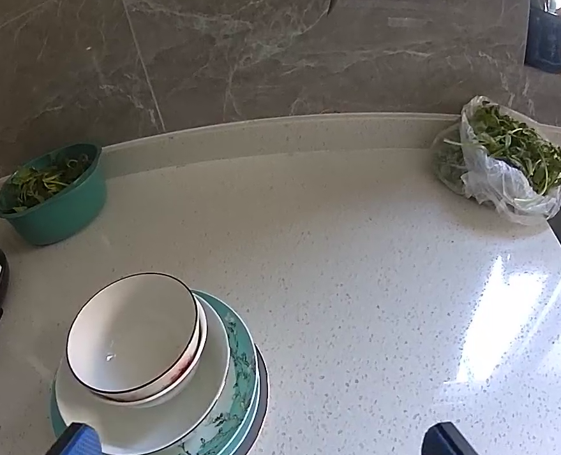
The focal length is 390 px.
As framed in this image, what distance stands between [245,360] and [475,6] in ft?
2.039

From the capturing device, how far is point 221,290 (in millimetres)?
441

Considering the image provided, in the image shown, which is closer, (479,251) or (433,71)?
(479,251)

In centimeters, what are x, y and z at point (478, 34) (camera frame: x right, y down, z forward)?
(32.3, -33.7, 53.5)

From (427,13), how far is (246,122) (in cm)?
35.0

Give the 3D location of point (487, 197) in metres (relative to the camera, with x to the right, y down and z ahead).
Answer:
(0.271, -0.051, 0.466)

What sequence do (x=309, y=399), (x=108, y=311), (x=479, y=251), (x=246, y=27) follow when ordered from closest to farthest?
(x=108, y=311), (x=309, y=399), (x=479, y=251), (x=246, y=27)

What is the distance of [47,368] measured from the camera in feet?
1.246

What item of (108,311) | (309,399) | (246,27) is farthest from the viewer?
(246,27)

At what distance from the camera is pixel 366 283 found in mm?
428

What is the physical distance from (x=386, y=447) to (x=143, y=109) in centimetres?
60.2

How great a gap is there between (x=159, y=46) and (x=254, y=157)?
24.6 cm

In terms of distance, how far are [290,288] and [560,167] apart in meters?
0.433

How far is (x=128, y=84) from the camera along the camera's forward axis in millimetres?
584

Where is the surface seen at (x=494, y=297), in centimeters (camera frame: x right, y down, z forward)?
(24.5, 6.8, 39.5)

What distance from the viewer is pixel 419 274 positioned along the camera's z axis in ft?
1.411

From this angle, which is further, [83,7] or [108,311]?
[83,7]

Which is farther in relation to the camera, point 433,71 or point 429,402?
point 433,71

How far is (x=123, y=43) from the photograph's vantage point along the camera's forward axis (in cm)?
53.5

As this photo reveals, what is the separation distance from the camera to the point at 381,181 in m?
0.572

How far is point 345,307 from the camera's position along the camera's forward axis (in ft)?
1.324

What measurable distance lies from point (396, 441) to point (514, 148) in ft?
1.420

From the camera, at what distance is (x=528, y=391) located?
11.97 inches
